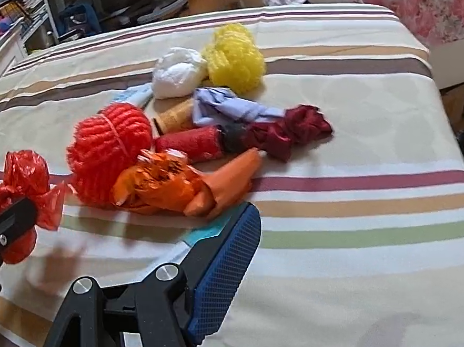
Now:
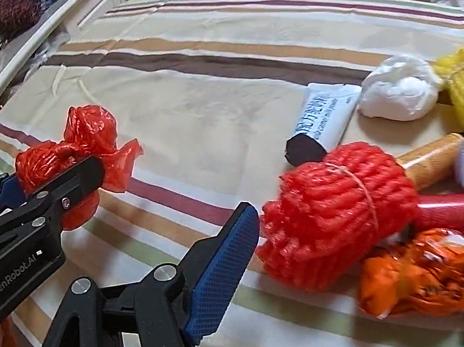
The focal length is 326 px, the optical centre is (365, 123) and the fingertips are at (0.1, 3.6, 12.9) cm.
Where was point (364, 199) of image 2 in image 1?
[111, 131]
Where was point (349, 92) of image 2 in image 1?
[148, 85]
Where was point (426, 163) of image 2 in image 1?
[175, 115]
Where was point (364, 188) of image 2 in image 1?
[111, 125]
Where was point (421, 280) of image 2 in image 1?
[138, 176]
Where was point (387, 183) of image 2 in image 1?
[126, 120]
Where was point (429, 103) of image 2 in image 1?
[193, 78]
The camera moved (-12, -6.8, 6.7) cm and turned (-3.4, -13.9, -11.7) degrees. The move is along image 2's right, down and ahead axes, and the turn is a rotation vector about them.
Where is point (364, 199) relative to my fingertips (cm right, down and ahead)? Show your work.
Same point in image 1: (111, 131)
Lens distortion: too large to triangulate
Depth by eye ~ 13.5 cm
Right of the camera = (x - centre x) * depth / focal length = (364 - 365) * 13.5 / 326 = 0.0 cm
Down from the camera = (y - centre y) * depth / focal length = (199 - 123) * 13.5 / 326 = 3.1 cm
From the fingertips = (right, down, depth) - fingertips = (0.0, 3.1, 13.5) - (0.1, 3.6, 12.9) = (-0.1, -0.5, 0.6) cm
If I closed now, would that point be between the fingertips? maybe
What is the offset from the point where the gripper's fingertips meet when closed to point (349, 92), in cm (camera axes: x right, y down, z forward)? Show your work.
Same point in image 1: (148, 85)
Lens distortion: too large to triangulate
Depth by eye ~ 24.4 cm
Right of the camera = (x - centre x) * depth / focal length = (349 - 365) * 24.4 / 326 = -1.2 cm
Down from the camera = (y - centre y) * depth / focal length = (92 - 123) * 24.4 / 326 = -2.3 cm
From the fingertips = (right, down, depth) - fingertips = (-1.2, -2.3, 24.4) - (0.1, 3.6, 12.9) = (-1.3, -5.9, 11.5) cm
If I closed now, would that point be between the fingertips? no
